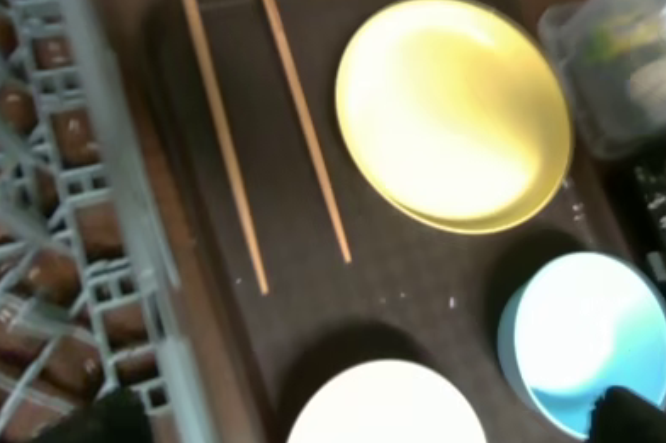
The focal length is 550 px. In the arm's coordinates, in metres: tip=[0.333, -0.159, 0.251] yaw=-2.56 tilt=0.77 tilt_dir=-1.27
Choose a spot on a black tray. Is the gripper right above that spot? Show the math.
Black tray: pixel (405, 304)
Where the gripper would land: (249, 389)
Error right in the picture ~ 0.100 m
Error up in the picture ~ 0.056 m
Picture right, in the arm's axes = (cos(yaw), sin(yaw)) = (cos(-2.56), sin(-2.56)) = (-0.836, -0.549)
Picture up, in the arm's axes = (-sin(yaw), cos(yaw)) = (0.549, -0.836)
Move = error right * picture right + error up * picture up = 0.100 * (-0.836, -0.549) + 0.056 * (0.549, -0.836) = (-0.053, -0.102) m
New position = tip + move = (0.333, -0.159) + (-0.053, -0.102) = (0.280, -0.261) m
Distance to move = sqrt((-0.053)**2 + (-0.102)**2) = 0.115 m
Lined up (within 0.02 m)? 0.115 >= 0.02, so no
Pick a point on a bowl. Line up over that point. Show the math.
Bowl: pixel (451, 102)
Where the gripper would land: (249, 389)
Error right in the picture ~ 0.137 m
Error up in the picture ~ 0.210 m
Picture right, in the arm's axes = (cos(yaw), sin(yaw)) = (cos(-2.56), sin(-2.56)) = (-0.836, -0.549)
Picture up, in the arm's axes = (-sin(yaw), cos(yaw)) = (0.549, -0.836)
Move = error right * picture right + error up * picture up = 0.137 * (-0.836, -0.549) + 0.210 * (0.549, -0.836) = (0.001, -0.251) m
New position = tip + move = (0.333, -0.159) + (0.001, -0.251) = (0.334, -0.410) m
Distance to move = sqrt(0.001**2 + (-0.251)**2) = 0.251 m
Lined up already (within 0.02 m)? 0.251 >= 0.02, so no
